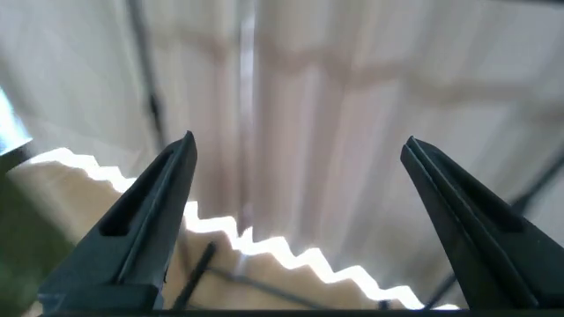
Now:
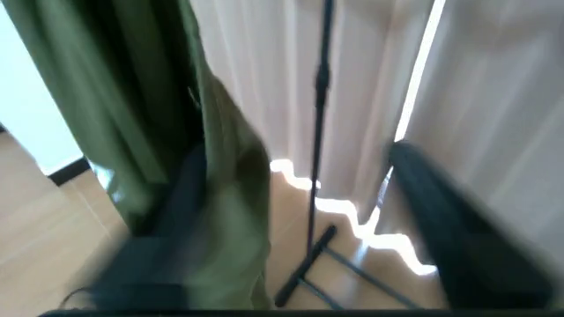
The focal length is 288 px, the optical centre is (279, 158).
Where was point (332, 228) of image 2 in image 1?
[211, 247]
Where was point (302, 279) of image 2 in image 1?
[186, 304]
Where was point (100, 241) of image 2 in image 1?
out of view
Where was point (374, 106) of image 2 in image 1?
[221, 127]
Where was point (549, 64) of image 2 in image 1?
[326, 83]
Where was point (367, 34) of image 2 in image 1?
[197, 65]
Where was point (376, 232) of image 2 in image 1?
[254, 241]
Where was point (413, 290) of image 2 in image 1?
[289, 284]
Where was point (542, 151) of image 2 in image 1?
[344, 147]
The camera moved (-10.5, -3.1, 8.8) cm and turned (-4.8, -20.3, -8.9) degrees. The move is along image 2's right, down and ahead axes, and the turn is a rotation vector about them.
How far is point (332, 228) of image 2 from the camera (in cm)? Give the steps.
In image 1: (211, 247)
Lens distortion: small
Corrected for the turn = (211, 247) rotated by (4.8, 20.3, 8.9) degrees = (304, 216)
Disparity in x = 304 - 332 = -28 px
Pixels from centre = 304 - 279 = 25 px
Depth = (focal length * move right - pixels from centre * move ahead) / disparity = (288 * (-10.5) - 25 * 8.8) / (-28) = (-3024 - 220) / (-28) = -3244 / (-28) = 115.9 cm
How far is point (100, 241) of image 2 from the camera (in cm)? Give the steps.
In image 1: out of view, so can't triangulate
Depth by eye ~ 130.1 cm
